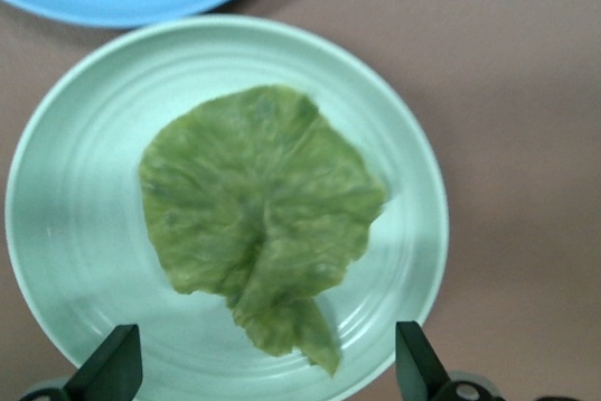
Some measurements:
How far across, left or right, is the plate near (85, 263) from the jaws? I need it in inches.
3.6 inches to the left
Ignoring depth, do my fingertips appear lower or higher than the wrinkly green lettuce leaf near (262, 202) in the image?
lower
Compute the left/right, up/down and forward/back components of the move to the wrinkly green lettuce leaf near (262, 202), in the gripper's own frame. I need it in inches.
0.2 inches to the left; 1.6 inches up; 1.6 inches forward
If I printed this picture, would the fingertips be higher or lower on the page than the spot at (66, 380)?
higher
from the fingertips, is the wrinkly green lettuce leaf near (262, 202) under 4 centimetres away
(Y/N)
N
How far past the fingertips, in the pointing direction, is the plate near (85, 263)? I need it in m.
about 0.049 metres
